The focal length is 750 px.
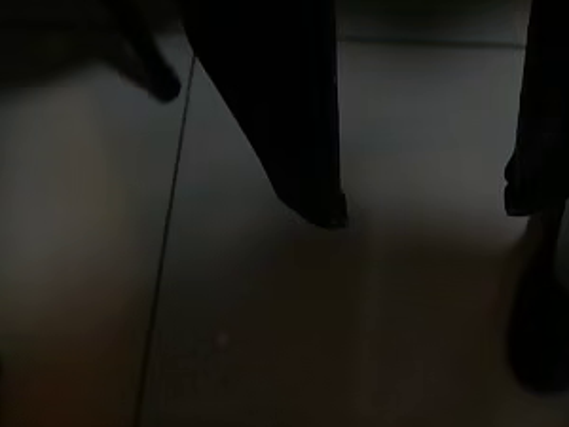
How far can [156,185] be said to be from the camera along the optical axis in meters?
0.692

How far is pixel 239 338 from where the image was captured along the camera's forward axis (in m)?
0.641

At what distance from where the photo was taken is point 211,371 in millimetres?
639

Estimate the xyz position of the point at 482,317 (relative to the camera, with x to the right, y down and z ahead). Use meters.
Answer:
(0.161, 0.084, 0.595)

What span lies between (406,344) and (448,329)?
0.120 feet

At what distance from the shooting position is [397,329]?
24.00 inches

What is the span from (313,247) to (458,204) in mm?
127

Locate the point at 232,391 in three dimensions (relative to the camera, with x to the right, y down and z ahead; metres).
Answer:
(-0.044, 0.151, 0.631)

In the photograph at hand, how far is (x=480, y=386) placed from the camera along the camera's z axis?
58.1cm

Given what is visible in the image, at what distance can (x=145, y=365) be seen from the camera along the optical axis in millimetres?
655

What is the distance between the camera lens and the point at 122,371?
659 mm

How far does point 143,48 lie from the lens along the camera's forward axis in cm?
68.8

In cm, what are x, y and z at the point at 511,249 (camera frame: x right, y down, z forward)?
(18.5, 2.9, 60.2)

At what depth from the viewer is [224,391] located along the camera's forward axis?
0.632m
